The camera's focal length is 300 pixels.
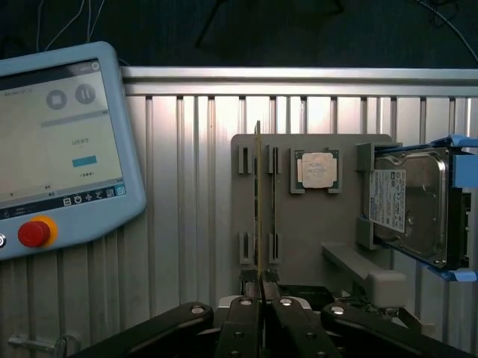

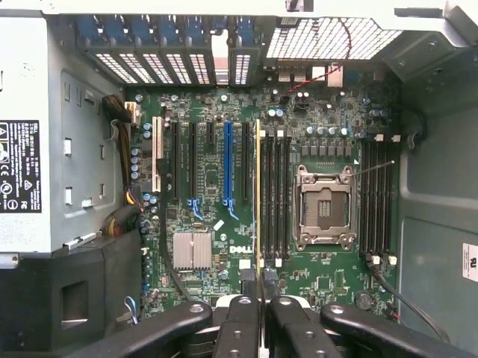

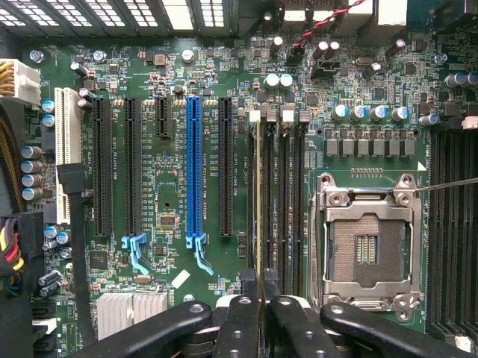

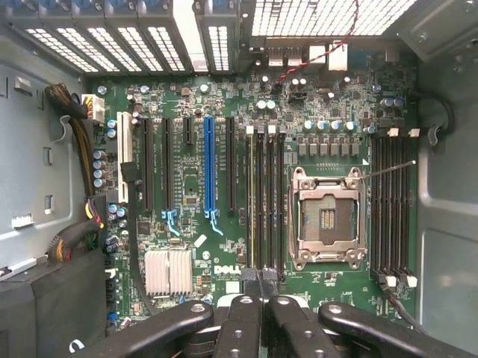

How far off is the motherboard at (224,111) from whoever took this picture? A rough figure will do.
Its depth is about 29 centimetres.
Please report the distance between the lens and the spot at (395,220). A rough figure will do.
Approximately 29 centimetres.
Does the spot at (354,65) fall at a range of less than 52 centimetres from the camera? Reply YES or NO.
YES
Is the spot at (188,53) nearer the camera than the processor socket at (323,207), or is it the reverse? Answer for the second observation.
The spot at (188,53) is closer to the camera.
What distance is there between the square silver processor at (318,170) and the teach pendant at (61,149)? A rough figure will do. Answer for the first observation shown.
~31 centimetres
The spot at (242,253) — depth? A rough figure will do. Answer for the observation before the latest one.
Approximately 20 centimetres.
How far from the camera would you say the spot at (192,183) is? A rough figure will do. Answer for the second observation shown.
Estimated at 34 centimetres.
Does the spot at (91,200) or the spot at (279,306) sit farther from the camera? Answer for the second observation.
That's the spot at (91,200).
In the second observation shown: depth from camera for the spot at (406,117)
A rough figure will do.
Around 34 centimetres.
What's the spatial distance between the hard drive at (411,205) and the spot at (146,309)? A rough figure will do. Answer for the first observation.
approx 34 centimetres
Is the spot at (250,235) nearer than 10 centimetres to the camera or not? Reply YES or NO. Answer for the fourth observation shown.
NO
